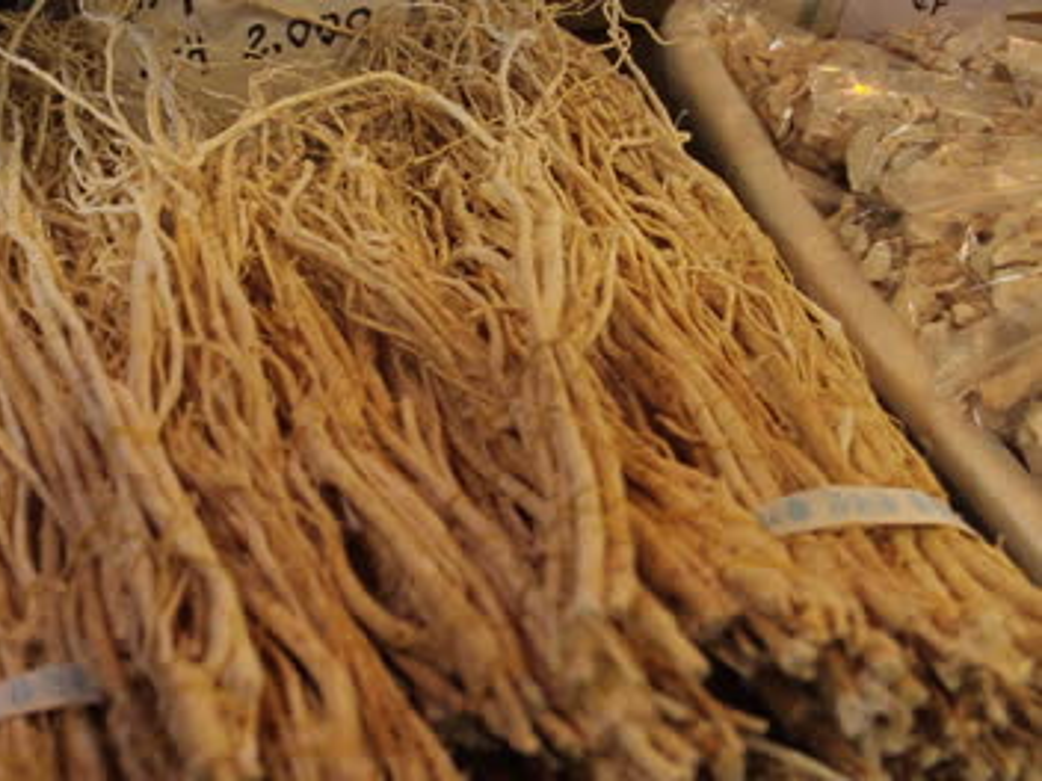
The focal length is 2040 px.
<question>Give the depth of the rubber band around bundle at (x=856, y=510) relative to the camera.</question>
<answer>Roughly 74.3 cm.</answer>
